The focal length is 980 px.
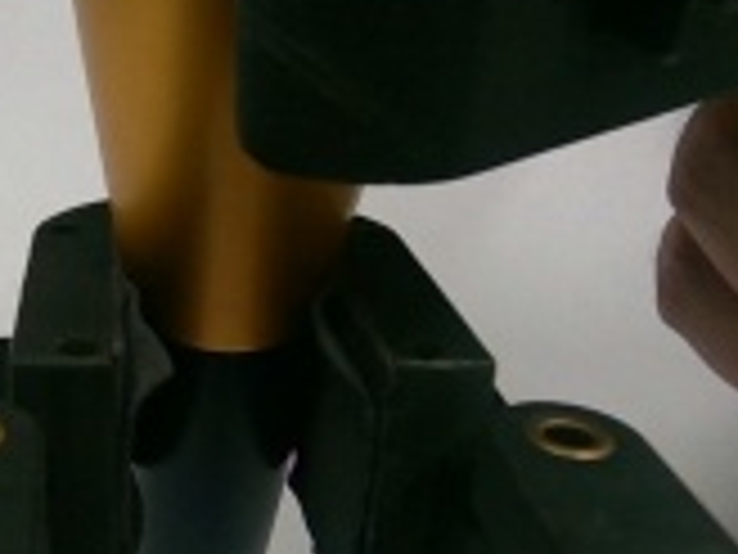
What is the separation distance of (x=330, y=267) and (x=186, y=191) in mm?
20

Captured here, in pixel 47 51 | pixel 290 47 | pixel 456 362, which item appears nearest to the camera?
pixel 290 47

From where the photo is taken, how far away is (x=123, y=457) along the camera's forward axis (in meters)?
0.081

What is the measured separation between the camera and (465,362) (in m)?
0.084

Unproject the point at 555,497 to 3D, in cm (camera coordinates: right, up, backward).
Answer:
(1.3, -1.6, -7.3)

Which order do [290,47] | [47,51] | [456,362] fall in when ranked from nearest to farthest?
[290,47], [456,362], [47,51]

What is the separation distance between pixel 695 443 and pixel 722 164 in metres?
0.139

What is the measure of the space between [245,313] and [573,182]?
0.280m

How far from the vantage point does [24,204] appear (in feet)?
0.913

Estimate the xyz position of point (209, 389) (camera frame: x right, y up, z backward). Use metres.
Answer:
(-0.016, -0.011, -0.095)

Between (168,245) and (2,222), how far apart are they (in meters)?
0.205

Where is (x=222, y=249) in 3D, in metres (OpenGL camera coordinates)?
(-0.013, 0.002, -0.085)

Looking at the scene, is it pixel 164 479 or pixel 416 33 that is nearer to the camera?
pixel 416 33

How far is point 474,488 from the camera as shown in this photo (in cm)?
8.2

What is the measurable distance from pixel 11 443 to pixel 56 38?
33.2 centimetres

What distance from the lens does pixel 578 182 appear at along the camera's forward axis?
358 millimetres

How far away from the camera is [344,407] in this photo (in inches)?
3.48

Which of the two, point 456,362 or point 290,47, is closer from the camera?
point 290,47

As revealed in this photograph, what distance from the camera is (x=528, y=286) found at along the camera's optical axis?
300 mm

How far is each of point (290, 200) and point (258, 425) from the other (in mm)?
26

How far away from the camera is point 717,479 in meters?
0.251

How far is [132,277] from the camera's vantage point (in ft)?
0.297

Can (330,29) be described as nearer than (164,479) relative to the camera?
Yes
